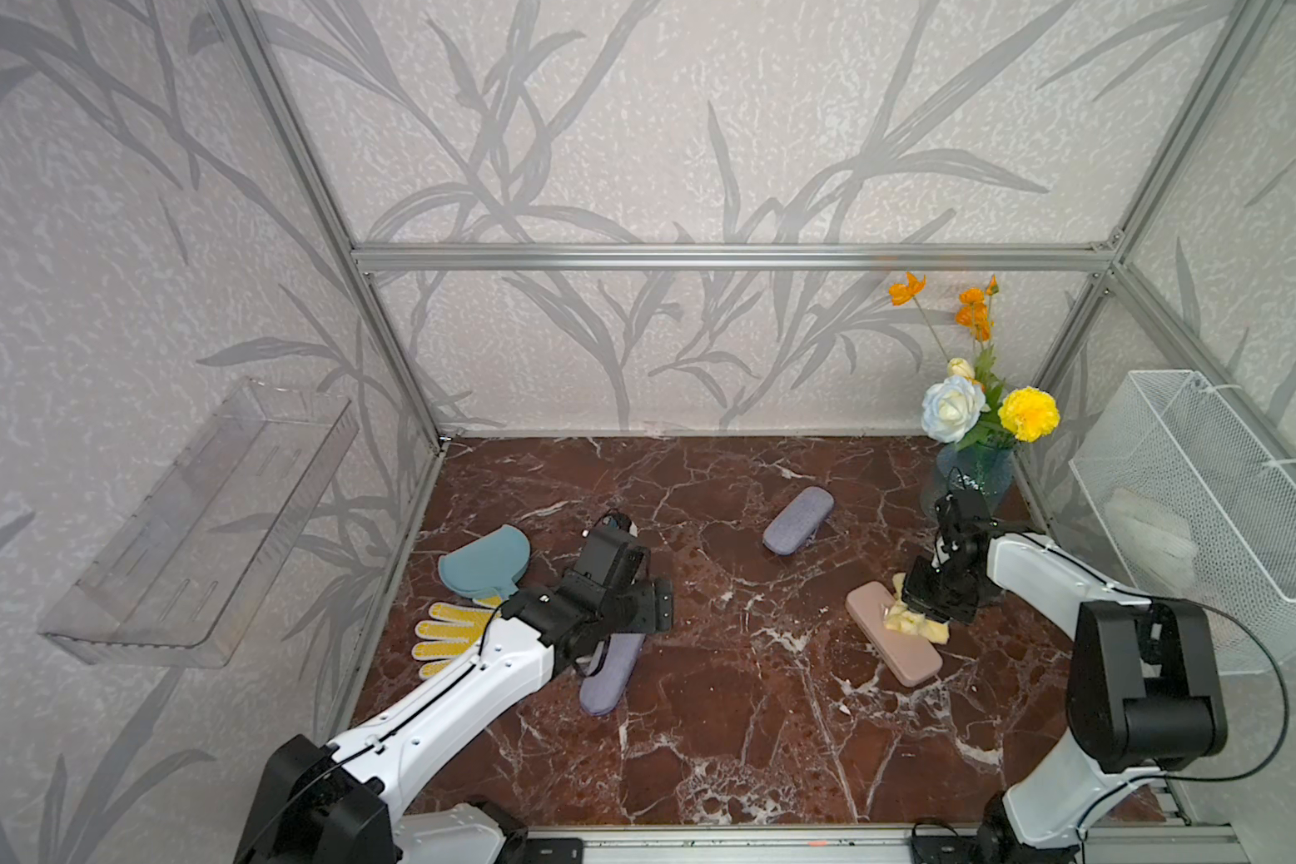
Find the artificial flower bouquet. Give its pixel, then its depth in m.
(1014, 417), 0.841 m
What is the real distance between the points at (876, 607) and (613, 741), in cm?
44.4
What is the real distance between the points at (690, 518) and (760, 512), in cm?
12.8
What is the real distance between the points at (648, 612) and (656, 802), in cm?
27.2
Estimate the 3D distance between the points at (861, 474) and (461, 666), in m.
0.856
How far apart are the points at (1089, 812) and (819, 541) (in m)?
0.572
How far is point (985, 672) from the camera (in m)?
0.923
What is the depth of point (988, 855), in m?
0.672
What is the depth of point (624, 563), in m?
0.646
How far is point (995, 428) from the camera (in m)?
0.853
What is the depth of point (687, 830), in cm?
79.8
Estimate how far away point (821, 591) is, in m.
1.014
